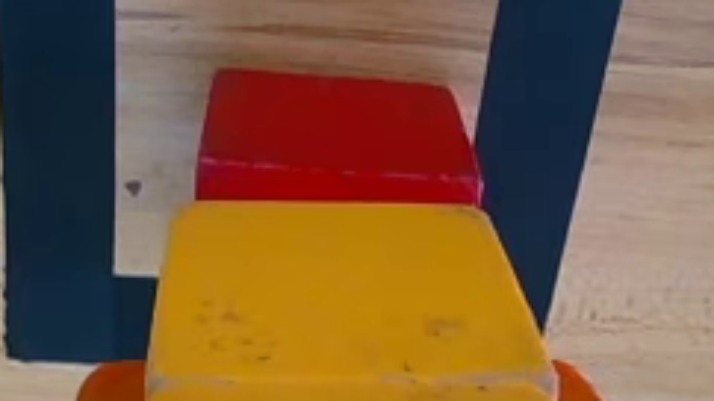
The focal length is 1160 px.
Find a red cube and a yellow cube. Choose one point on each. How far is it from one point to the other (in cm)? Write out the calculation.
Red cube: pixel (281, 134), depth ≈ 16.9 cm
Yellow cube: pixel (349, 358), depth ≈ 11.6 cm
Difference in the image plane ≈ 3.2 cm
Depth difference = 16.9 − 11.6 = 5.3 cm
Straight-line distance = √(difference in the image plane² + depth difference²) = √(3.2² + 5.3²) = 6.2 cm
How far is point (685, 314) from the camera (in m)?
0.22
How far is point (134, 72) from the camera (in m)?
0.19
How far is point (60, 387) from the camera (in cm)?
22.7
